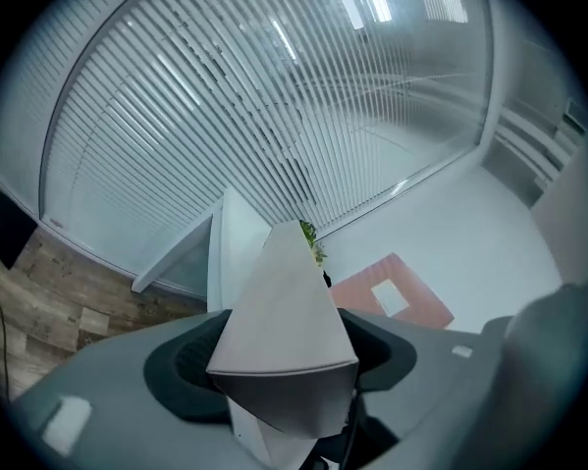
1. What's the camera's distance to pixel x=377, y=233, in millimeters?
873 millimeters
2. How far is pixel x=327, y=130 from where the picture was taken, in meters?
0.401 meters
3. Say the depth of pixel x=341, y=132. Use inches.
16.5 inches
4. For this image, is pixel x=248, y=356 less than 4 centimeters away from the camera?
no
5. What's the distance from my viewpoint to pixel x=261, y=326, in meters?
0.082 meters
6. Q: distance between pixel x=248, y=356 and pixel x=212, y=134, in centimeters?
44.6 centimeters
